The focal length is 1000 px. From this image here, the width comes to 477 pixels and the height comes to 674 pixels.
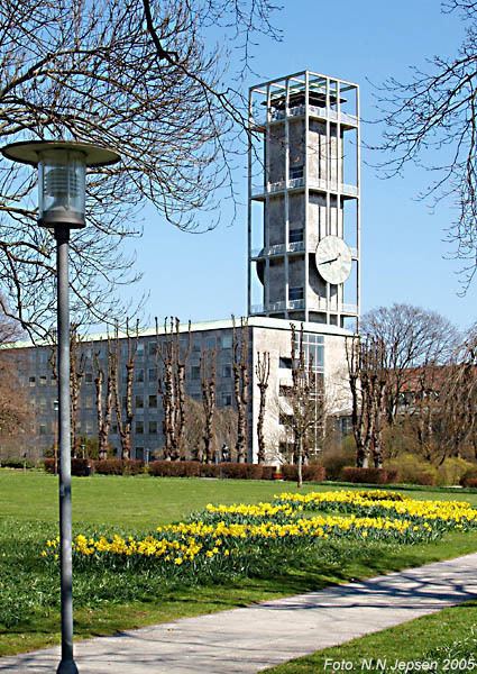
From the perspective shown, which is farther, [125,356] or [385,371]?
[125,356]

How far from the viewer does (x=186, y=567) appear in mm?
11766

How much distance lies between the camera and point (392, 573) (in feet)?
42.9

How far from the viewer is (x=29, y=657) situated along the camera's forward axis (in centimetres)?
770

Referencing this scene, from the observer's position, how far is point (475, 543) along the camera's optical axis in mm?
16750

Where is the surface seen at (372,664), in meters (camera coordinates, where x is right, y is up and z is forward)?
(0.97, -2.37, 7.27)

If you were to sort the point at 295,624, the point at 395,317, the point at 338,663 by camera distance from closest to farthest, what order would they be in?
the point at 338,663 → the point at 295,624 → the point at 395,317

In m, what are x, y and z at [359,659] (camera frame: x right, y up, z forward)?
(0.90, -2.40, 7.45)

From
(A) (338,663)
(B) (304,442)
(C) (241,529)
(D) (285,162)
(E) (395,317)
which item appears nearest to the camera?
(A) (338,663)

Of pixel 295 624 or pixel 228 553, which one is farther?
pixel 228 553

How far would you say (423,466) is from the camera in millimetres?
42906

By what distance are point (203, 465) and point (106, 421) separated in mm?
12019

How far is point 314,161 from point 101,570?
2714 inches

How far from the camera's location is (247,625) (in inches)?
360

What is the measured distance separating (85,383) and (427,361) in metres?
29.4

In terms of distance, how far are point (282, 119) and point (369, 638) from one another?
7220 cm

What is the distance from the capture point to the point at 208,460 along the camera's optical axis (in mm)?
53156

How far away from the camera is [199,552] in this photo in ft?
42.2

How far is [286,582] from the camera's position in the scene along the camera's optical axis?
11.7 meters

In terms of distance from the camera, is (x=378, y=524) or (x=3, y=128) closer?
(x=3, y=128)

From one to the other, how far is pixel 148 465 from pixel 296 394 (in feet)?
31.5

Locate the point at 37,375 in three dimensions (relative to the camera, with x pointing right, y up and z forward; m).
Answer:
(-15.59, -3.00, 77.75)

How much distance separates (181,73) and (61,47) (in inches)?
56.4
